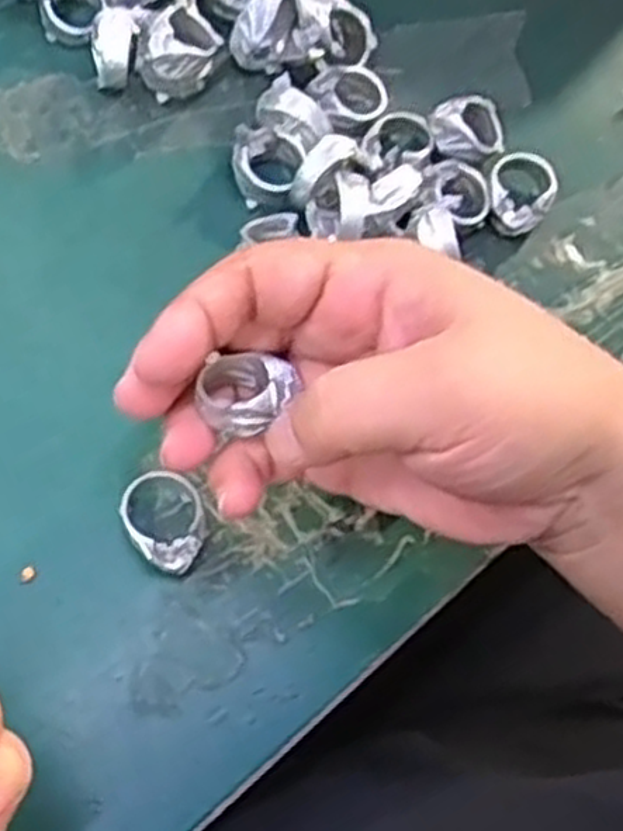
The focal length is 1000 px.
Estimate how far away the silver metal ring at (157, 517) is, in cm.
32.0
